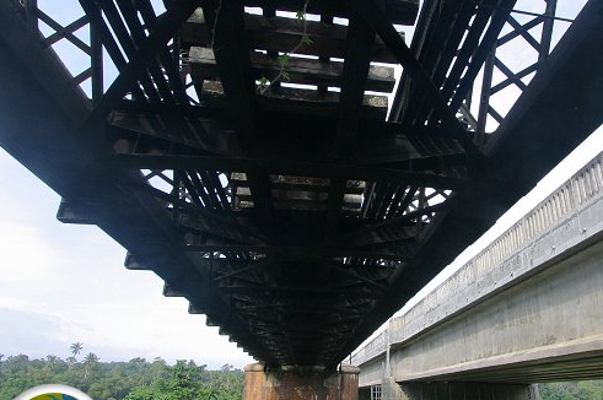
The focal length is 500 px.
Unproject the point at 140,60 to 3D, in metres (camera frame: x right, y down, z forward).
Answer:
(-1.00, -0.89, 3.38)

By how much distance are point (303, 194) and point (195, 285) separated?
8.60 feet

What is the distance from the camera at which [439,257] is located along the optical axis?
610 centimetres

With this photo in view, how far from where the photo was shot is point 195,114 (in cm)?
468

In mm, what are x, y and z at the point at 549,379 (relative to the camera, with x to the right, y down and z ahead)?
(11329, 8255, 21400)

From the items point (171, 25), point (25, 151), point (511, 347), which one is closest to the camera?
point (171, 25)

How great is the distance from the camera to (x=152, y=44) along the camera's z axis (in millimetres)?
3218

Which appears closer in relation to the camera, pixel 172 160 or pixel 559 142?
pixel 559 142

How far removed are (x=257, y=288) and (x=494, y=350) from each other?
7.33 m

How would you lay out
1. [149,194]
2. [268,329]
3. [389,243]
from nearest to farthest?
[149,194] → [389,243] → [268,329]

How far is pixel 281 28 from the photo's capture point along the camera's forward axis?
3681mm

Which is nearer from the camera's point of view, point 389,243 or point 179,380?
point 389,243

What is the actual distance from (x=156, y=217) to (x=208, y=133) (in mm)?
1704

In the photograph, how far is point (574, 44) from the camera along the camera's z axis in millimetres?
2684

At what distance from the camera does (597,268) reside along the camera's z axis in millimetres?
8457

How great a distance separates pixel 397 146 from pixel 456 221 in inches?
44.8

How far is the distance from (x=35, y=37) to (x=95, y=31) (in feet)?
1.49

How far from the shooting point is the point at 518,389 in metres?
24.9

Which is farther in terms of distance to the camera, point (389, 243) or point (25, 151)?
point (389, 243)

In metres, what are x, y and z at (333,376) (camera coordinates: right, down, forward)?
(1.65, 8.69, 24.63)

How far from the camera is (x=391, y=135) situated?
4.46 metres

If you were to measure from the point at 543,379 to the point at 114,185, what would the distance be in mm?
22525

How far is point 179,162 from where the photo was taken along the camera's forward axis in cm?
451
